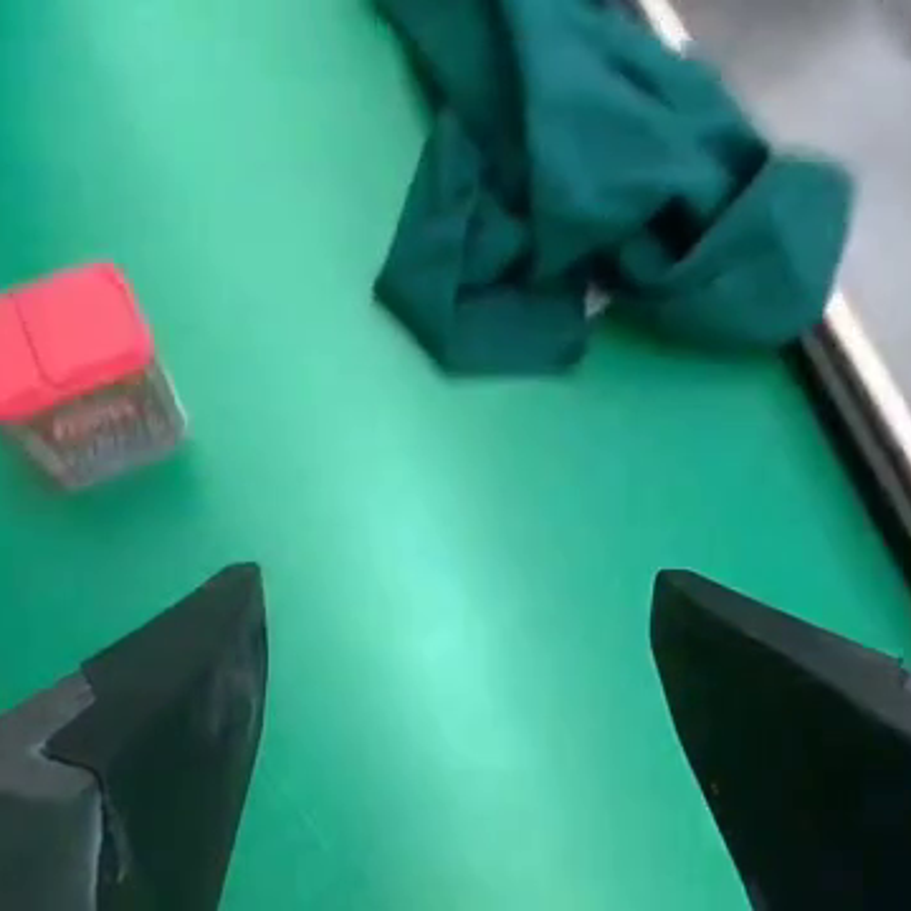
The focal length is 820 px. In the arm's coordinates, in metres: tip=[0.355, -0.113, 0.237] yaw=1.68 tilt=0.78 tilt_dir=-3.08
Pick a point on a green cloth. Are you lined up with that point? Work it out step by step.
Green cloth: at (606, 191)
Going straight down, the gripper lands at: (384, 750)
Error right in the picture ~ 0.093 m
Error up in the picture ~ 0.227 m
Picture right, in the arm's axes = (cos(yaw), sin(yaw)) = (cos(1.68), sin(1.68)) = (-0.109, 0.994)
Picture up, in the arm's axes = (-sin(yaw), cos(yaw)) = (-0.994, -0.109)
Move = error right * picture right + error up * picture up = 0.093 * (-0.109, 0.994) + 0.227 * (-0.994, -0.109) = (-0.236, 0.068) m
Goal = tip + move = (0.355, -0.113) + (-0.236, 0.068) = (0.119, -0.045) m
Length of the move = sqrt((-0.236)**2 + 0.068**2) = 0.246 m
Lined up (within 0.02 m)? 0.246 >= 0.02, so no
